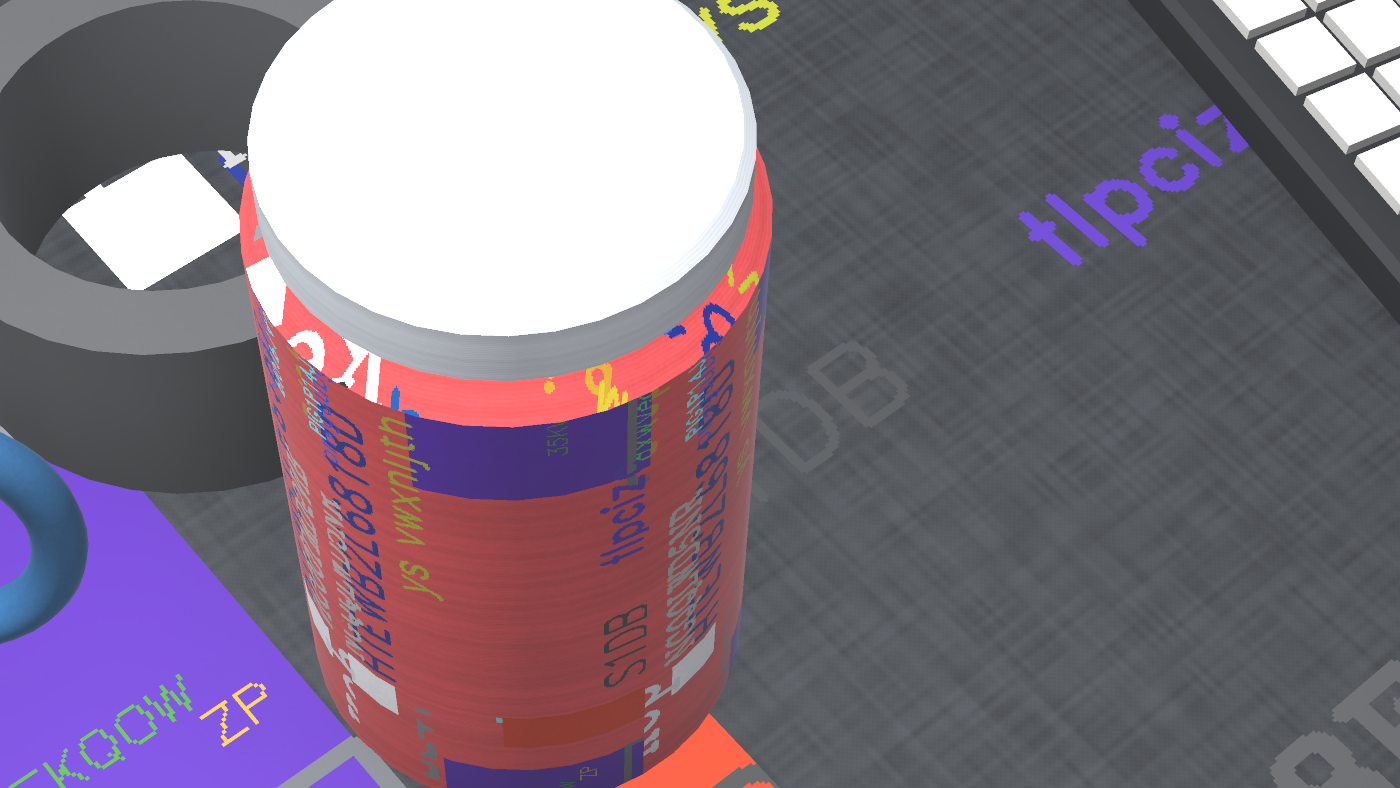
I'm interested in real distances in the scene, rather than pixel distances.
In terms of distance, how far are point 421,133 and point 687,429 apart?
6.1 centimetres

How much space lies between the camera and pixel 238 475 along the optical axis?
1.717ft

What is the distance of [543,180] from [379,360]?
0.036m

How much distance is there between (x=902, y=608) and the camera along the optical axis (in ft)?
1.690

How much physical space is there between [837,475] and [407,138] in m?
0.174

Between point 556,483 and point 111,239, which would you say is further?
point 111,239

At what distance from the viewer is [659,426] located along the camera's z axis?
39.3cm

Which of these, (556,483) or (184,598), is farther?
(184,598)

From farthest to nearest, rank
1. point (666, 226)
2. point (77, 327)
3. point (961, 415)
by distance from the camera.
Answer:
point (961, 415)
point (77, 327)
point (666, 226)

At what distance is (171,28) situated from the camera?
0.545 meters

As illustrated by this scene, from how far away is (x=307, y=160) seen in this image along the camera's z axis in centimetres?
38.1

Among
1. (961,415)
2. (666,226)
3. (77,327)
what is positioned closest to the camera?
(666,226)

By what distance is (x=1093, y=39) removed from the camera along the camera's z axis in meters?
0.605

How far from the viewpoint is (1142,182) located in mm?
580

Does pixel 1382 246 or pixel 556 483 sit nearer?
pixel 556 483

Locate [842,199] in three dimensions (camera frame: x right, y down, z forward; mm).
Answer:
(32, -43, 575)

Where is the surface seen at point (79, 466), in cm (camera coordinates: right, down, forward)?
(-12.6, 1.5, 52.4)

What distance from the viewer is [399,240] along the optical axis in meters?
0.373

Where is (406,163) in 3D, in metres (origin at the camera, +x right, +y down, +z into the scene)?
(-0.043, -0.034, 0.382)

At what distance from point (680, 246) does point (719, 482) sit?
0.063 m

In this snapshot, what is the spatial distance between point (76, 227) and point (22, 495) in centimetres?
13.7

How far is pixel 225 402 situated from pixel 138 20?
92mm

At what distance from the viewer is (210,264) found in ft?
1.836
